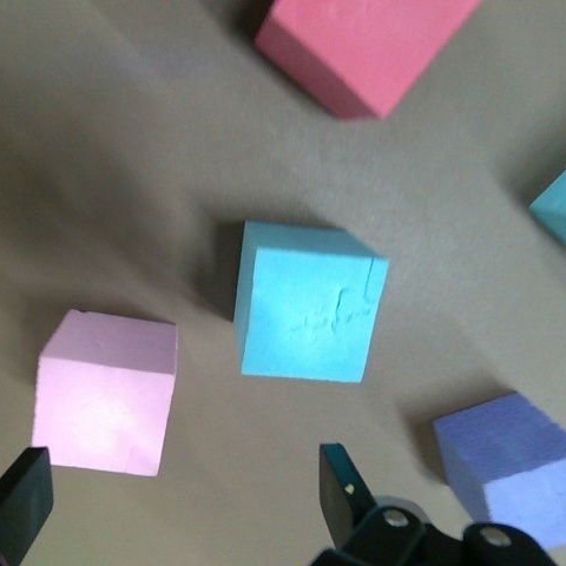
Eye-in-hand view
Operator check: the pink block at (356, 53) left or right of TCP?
Right.
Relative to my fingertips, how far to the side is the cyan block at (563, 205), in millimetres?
Right: 190mm.
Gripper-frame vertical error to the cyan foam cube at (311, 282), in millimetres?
Up: 56mm.
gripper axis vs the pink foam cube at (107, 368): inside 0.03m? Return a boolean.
False
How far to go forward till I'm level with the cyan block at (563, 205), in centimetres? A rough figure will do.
8cm.
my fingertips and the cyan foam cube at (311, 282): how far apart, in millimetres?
89mm.
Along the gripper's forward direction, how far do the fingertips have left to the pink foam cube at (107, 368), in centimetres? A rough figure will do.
5cm.
